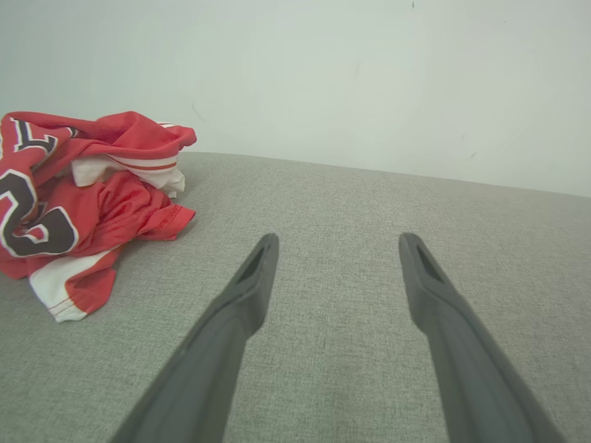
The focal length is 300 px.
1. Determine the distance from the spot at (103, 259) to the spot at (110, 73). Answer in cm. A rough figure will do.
56
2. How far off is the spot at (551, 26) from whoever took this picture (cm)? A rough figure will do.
46
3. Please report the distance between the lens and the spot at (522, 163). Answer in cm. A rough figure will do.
58
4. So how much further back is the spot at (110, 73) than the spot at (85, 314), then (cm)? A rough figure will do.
43
